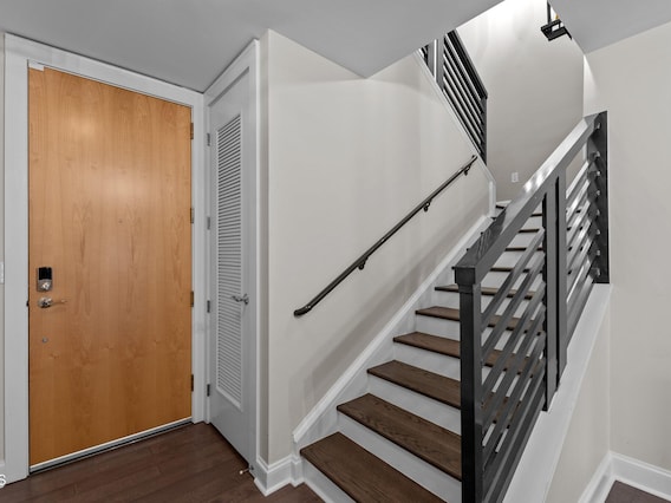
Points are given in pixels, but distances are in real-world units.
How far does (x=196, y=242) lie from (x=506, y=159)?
3.45 meters

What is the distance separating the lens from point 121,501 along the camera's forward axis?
1783 mm

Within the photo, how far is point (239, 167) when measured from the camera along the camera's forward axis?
2.18m

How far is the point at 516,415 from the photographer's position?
132cm

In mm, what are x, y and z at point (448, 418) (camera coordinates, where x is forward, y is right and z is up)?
(1736, 568, -838)

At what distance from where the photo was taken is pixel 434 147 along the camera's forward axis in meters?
2.86

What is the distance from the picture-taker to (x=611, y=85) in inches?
78.1

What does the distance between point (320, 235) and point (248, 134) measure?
72 cm

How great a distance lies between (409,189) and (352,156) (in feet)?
2.04

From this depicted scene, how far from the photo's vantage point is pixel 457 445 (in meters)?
1.58

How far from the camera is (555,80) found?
353 centimetres

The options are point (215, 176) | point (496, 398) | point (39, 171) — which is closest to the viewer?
point (496, 398)

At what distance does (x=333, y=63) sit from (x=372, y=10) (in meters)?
0.52

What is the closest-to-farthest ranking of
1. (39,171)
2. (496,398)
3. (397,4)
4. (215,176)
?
(496,398), (397,4), (39,171), (215,176)

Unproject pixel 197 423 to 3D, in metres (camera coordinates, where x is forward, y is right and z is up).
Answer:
(2.54, -0.99, -1.24)

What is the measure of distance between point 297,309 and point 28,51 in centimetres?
204

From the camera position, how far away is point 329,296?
2121mm

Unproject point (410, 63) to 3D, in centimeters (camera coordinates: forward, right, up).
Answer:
(267, 58, 145)

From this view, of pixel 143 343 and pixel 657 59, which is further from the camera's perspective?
pixel 143 343

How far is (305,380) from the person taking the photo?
2.01 m

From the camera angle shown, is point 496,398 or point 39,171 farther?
point 39,171

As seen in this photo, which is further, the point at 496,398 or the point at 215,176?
the point at 215,176

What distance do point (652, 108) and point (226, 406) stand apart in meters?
3.07
